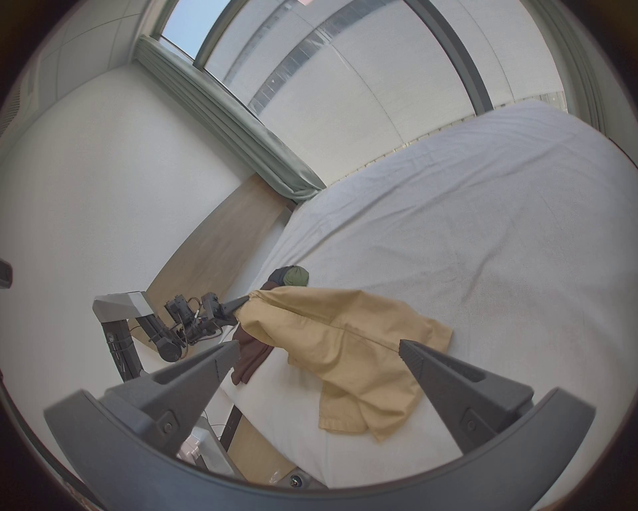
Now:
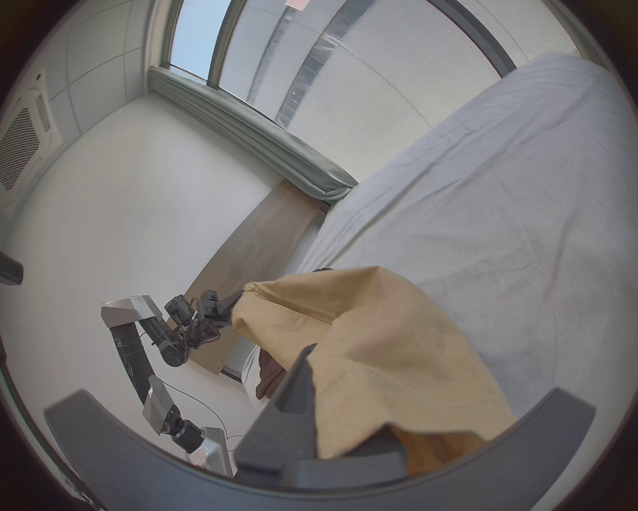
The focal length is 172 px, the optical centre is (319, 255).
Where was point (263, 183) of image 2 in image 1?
[234, 175]
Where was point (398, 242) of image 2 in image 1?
[360, 250]
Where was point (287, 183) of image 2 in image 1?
[257, 178]
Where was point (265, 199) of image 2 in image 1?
[235, 192]
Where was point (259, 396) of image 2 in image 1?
[235, 382]
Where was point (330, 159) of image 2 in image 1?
[302, 160]
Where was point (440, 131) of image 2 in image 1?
[408, 155]
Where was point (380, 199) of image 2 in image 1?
[347, 208]
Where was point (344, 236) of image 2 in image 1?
[311, 238]
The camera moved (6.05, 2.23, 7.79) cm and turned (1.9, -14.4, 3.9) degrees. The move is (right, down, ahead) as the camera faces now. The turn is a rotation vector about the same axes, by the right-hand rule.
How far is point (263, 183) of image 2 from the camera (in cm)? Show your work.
Match in image 1: (234, 175)
Lens distortion: too large to triangulate
Depth ≈ 132.5 cm
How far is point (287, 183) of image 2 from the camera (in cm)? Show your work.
Match in image 1: (257, 178)
Lens distortion: too large to triangulate
Depth ≈ 135.8 cm
